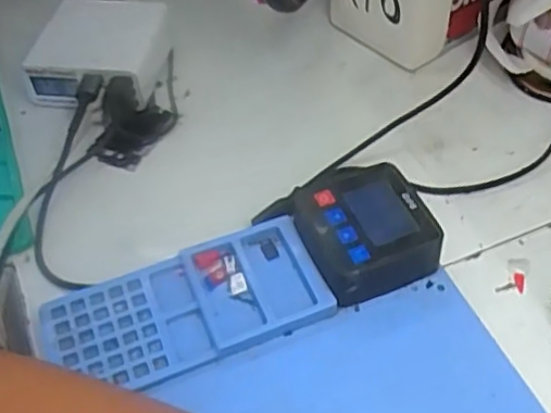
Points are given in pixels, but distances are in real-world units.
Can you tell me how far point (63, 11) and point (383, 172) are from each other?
296mm

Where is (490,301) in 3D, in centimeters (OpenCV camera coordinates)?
(12.6, 5.6, 39.9)

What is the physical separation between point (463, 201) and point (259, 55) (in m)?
0.212

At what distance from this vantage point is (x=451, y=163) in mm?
479

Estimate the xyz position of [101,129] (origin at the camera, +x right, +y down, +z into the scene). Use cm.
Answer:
(-12.7, -5.6, 51.9)

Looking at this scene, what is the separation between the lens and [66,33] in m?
0.532

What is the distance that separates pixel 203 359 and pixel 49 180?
0.177 metres

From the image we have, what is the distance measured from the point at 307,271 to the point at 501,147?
0.186 metres

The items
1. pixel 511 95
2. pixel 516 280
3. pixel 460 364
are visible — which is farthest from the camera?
pixel 511 95

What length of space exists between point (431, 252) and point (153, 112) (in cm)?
24.2

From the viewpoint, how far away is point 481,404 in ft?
1.161

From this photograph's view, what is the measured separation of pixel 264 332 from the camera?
0.378m

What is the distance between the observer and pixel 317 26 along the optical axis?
575 millimetres

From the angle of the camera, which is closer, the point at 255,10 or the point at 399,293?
the point at 399,293

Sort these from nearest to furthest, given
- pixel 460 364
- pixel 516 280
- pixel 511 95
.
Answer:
pixel 460 364 → pixel 516 280 → pixel 511 95

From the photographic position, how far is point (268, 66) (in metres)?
0.547

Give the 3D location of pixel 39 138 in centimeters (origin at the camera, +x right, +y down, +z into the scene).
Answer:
(-18.4, -5.3, 55.7)

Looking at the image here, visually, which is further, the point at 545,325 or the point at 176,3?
the point at 176,3

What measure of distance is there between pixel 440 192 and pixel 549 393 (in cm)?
14.8

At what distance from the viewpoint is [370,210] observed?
39.7 cm

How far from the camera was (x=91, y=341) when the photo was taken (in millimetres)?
382

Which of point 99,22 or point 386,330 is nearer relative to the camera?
point 386,330

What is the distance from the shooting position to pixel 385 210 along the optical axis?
1.304ft
